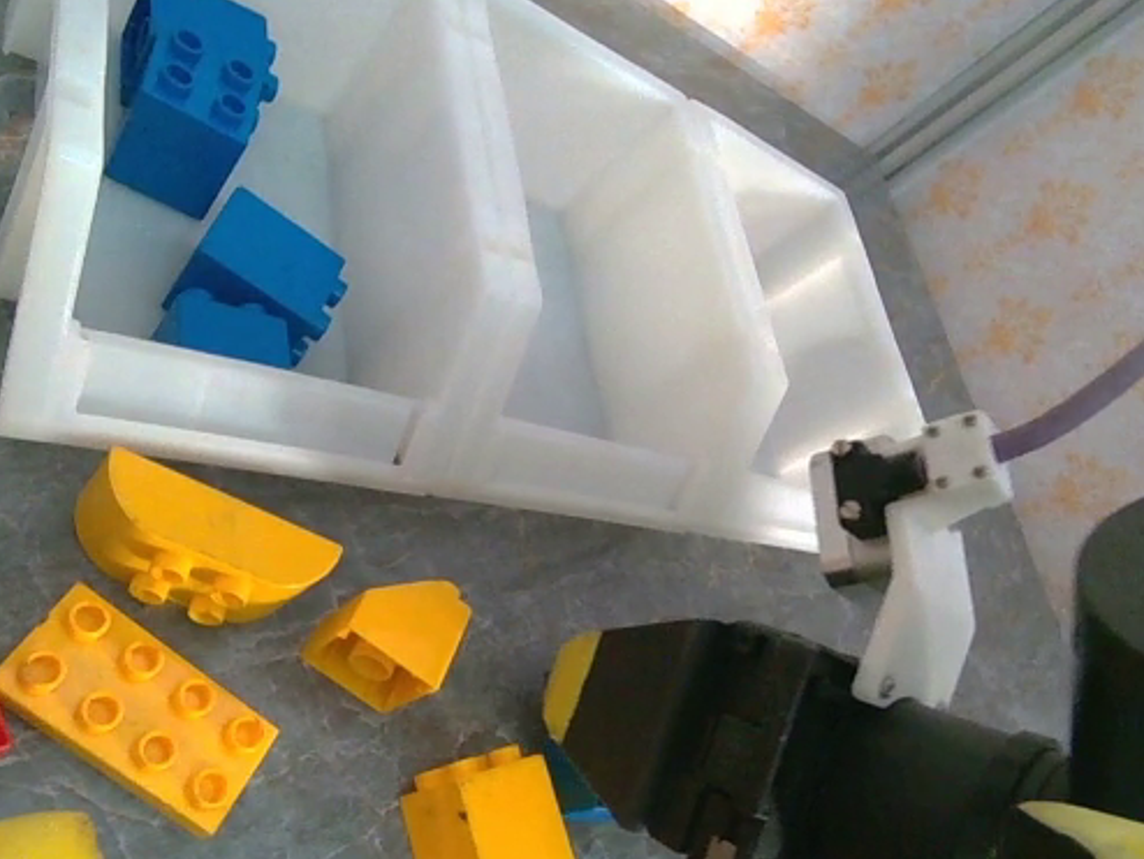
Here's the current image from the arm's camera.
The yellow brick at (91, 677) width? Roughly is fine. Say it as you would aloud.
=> thirty-two millimetres
